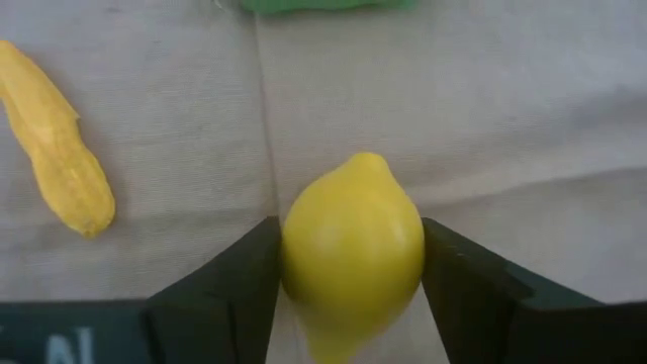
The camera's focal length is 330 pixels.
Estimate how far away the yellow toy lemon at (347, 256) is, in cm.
9.0
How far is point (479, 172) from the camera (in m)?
0.133
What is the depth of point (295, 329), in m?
0.117
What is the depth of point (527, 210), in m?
0.135
